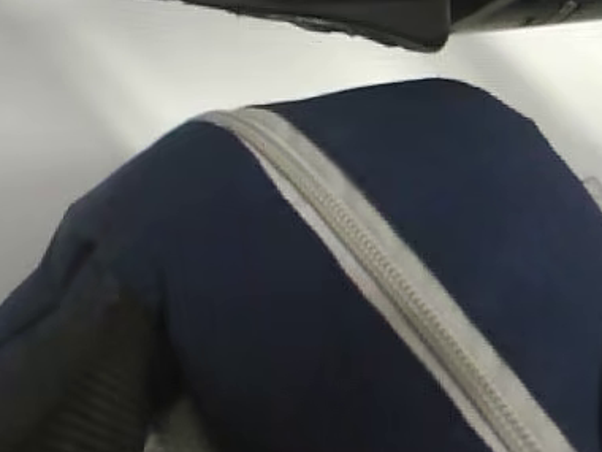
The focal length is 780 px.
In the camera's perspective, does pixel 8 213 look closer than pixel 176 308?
No

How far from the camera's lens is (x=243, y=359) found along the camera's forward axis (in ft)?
0.401

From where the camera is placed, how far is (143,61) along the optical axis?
391 mm

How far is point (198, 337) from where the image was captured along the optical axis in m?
0.124

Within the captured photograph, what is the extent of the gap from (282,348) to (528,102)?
38.6 centimetres

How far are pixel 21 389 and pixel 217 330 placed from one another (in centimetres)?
3.6

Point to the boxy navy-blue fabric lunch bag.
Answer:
(388,314)

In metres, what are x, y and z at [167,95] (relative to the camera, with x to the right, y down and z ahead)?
(-0.065, -0.064, 0.388)

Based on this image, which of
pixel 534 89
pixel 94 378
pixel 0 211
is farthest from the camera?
pixel 534 89

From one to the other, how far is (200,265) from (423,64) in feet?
1.155

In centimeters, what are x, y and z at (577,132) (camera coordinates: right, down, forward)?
(17.3, -5.8, 47.4)

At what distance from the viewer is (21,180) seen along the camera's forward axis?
1.147ft

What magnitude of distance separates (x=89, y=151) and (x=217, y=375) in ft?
0.860

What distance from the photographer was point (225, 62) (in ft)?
1.335

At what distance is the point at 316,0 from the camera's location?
0.659 ft

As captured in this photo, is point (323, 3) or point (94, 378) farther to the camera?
point (323, 3)

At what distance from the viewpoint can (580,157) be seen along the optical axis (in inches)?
18.39

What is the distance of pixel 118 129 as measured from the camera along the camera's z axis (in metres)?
0.373
